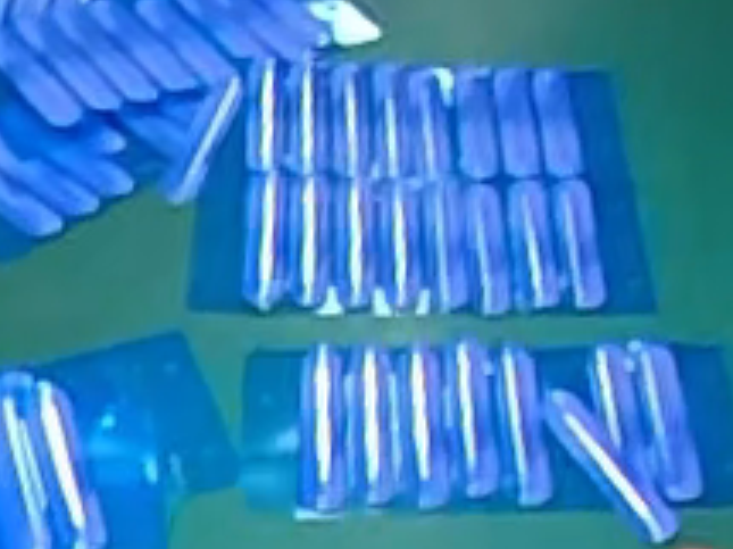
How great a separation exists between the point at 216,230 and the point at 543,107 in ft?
0.360

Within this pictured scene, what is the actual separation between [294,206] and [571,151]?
8.2 cm

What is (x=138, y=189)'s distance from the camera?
53.5 centimetres

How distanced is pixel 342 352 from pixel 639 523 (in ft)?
0.287

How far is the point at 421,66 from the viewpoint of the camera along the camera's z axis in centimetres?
58.4

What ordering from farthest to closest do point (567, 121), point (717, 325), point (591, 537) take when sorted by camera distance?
point (567, 121) → point (717, 325) → point (591, 537)

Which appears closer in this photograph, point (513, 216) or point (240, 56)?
point (513, 216)

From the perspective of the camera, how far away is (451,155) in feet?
1.807

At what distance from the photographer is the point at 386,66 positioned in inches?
22.86

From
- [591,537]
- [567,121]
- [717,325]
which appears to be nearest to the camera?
[591,537]

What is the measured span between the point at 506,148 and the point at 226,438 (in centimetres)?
13.8

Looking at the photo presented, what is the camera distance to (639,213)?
1.736 ft

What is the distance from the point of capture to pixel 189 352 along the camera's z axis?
48.3cm

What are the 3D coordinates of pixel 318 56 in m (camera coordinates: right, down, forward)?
(-0.014, -0.065, 0.584)

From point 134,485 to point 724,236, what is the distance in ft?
0.583

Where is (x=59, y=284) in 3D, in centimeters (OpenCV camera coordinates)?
(-7.8, 0.3, 50.7)

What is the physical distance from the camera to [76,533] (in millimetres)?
430

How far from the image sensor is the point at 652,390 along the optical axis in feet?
1.557

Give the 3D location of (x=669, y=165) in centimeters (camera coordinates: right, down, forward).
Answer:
(8.7, -3.1, 54.9)

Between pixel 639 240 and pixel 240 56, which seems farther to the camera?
pixel 240 56

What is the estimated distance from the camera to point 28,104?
554 mm

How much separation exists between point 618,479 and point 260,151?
0.153m

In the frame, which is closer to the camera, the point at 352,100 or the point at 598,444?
the point at 598,444
